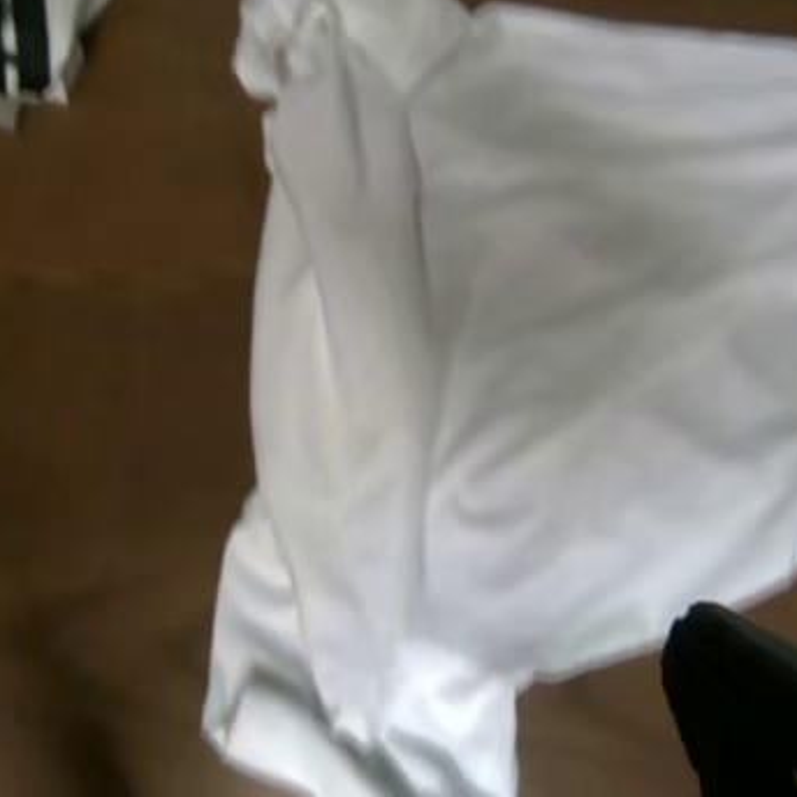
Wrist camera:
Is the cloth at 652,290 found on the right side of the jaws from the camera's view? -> yep
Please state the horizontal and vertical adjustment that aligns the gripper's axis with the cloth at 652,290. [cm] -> right: 19.2 cm; down: 7.1 cm
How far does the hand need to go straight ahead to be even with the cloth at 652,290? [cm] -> roughly 33.9 cm
